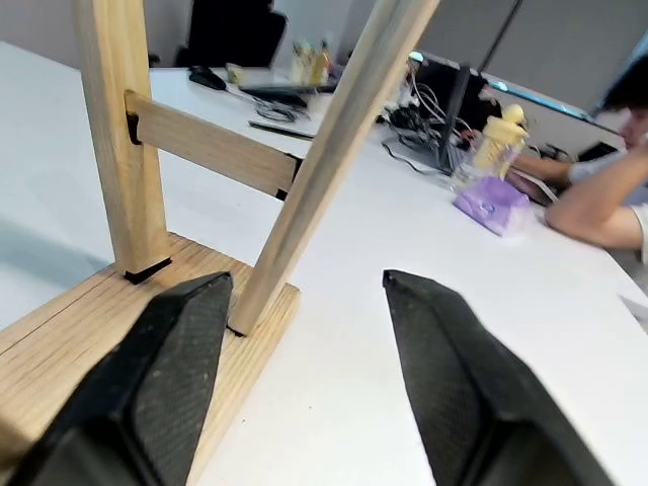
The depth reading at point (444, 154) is 76.4cm.
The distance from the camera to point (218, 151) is 16.7cm.
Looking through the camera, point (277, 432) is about 19.2cm away.
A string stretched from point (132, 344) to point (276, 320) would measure 18.3cm.
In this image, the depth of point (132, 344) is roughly 6.0cm.
